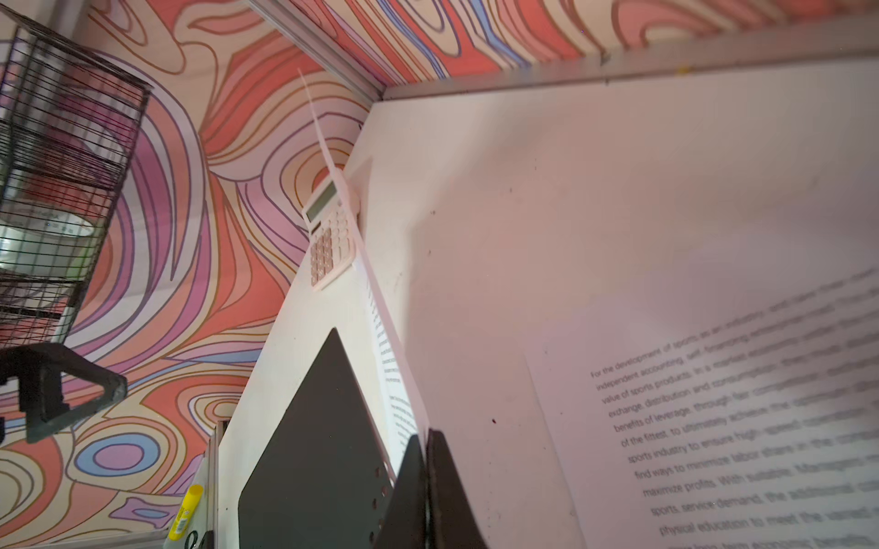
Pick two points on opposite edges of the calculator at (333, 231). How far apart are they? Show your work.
Physical span ≈ 15.0 cm
Endpoints: (328, 175), (338, 274)
Span in pixels = √((338 - 328)² + (274 - 175)²) = 100 px
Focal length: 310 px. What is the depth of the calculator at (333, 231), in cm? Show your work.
Distance = focal length × physical span / span in pixels = 310 × 15.0 / 100 = 46.5 cm
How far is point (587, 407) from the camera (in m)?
0.168
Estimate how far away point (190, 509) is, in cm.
58.0
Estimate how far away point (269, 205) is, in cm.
58.3
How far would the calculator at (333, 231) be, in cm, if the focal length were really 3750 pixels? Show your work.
Distance = focal length × physical span / span in pixels = 3750 × 15.0 / 100 = 562.5 cm
